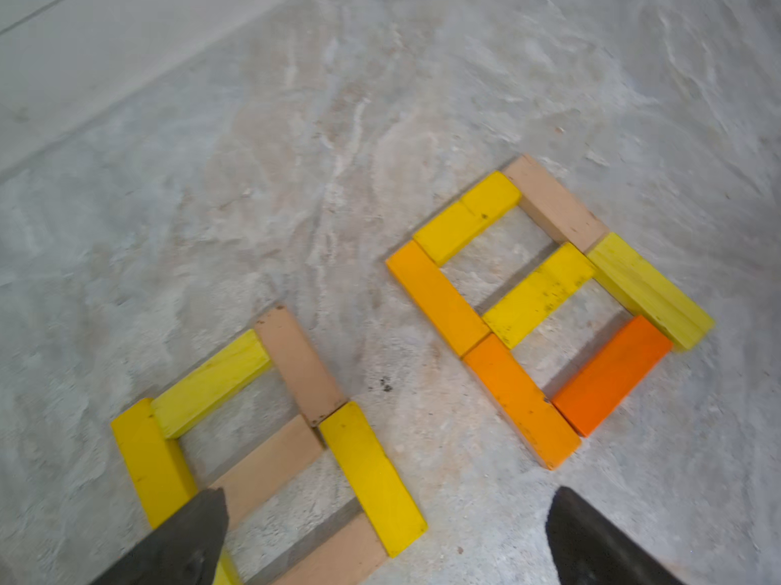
jaw alignment to the yellow block at pixel (398, 522):
0.8 centimeters right / 12.0 centimeters down
L/R of the orange block at pixel (590, 396) w.r.t. gripper:
Right
sideways alignment to the orange bar at pixel (445, 308):
4.4 centimeters right
the yellow block at pixel (398, 522) z distance from camera:
21.1 centimeters
